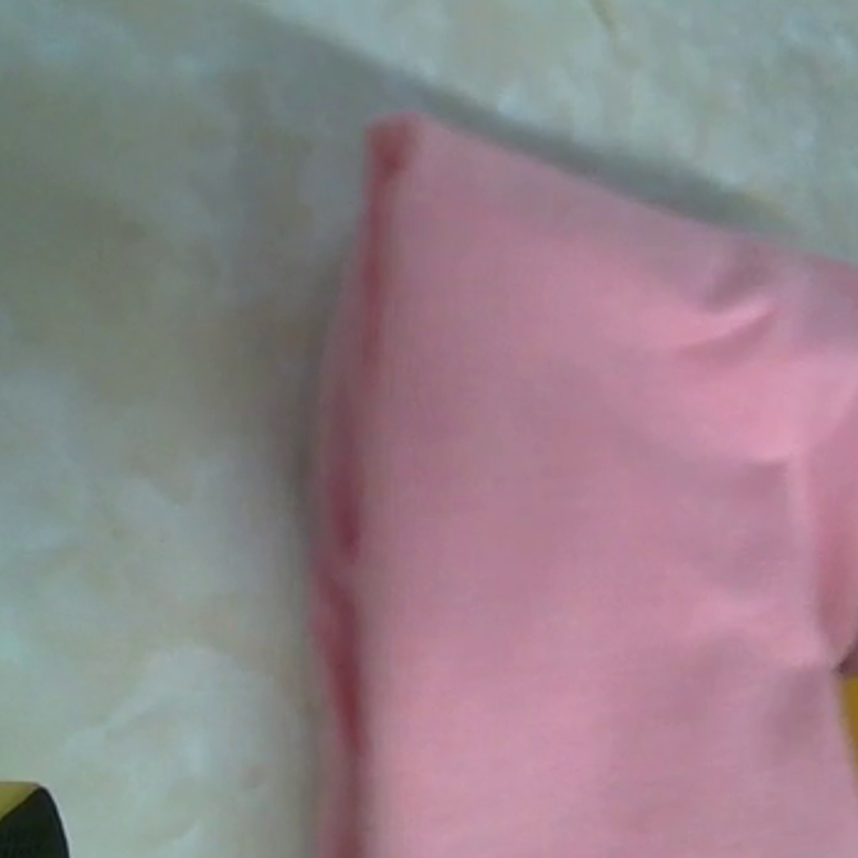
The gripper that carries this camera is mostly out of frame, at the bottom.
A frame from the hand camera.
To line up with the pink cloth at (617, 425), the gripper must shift right.
